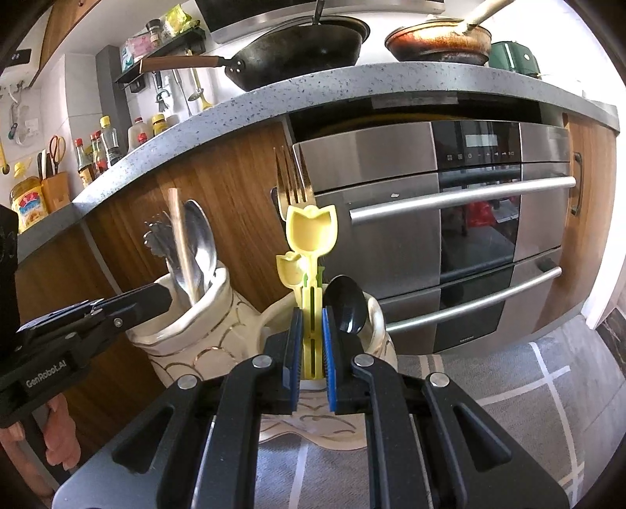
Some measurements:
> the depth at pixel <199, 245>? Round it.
15 centimeters
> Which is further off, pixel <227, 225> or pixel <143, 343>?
pixel <227, 225>
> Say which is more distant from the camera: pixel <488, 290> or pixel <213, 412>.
pixel <488, 290>
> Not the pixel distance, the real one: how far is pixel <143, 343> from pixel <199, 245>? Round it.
7 centimeters
